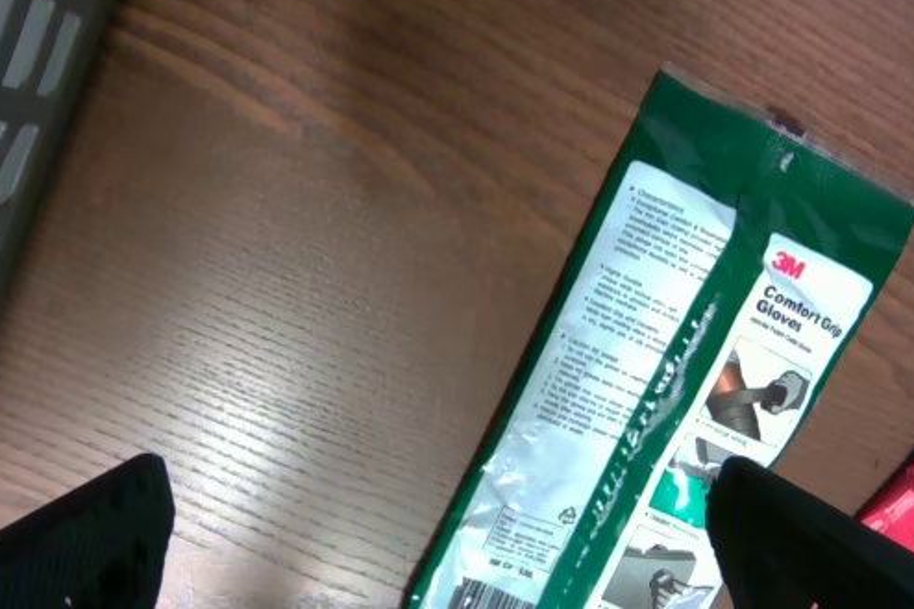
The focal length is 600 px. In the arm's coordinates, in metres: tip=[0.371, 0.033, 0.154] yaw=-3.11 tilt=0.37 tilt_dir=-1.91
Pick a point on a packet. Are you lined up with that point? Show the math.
Packet: pixel (741, 239)
Spot straight below the gripper: (380, 314)
Offset right in the image ≈ 0.151 m
Offset up in the image ≈ 0.033 m
Image right, in the arm's axes = (cos(yaw), sin(yaw)) = (cos(-3.11), sin(-3.11)) = (-1.000, -0.032)
Image up, in the arm's axes = (-sin(yaw), cos(yaw)) = (0.032, -1.000)
Move = offset right × image right + offset up × image up = 0.151 × (-1.000, -0.032) + 0.033 × (0.032, -1.000) = (-0.150, -0.038) m
New position = tip + move = (0.371, 0.033) + (-0.150, -0.038) = (0.221, -0.005) m
Length of the move = √((-0.150)² + (-0.038)²) = 0.155 m
Lined up (within 0.02 m)? 0.155 ≥ 0.02, so no
